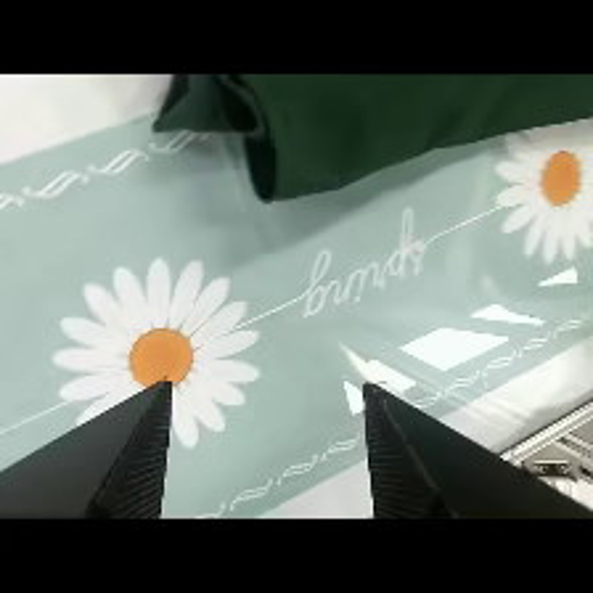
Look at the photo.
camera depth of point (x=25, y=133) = 0.315 metres
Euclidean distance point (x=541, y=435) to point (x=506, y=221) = 0.174 metres
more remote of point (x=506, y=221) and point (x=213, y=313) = point (x=506, y=221)
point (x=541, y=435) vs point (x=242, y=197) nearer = point (x=242, y=197)
